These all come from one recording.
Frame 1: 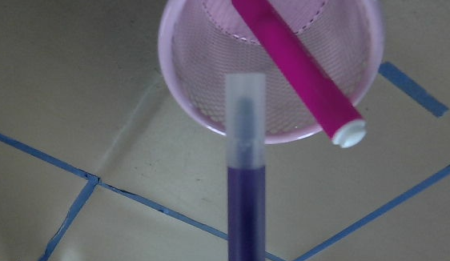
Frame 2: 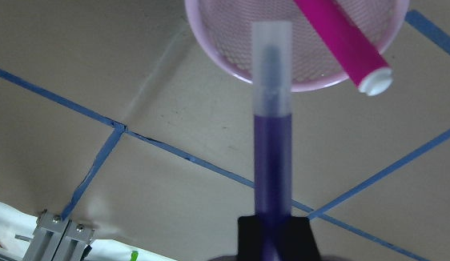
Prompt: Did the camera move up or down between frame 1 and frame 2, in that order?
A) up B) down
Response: B

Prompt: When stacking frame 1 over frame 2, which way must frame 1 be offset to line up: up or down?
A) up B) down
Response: A

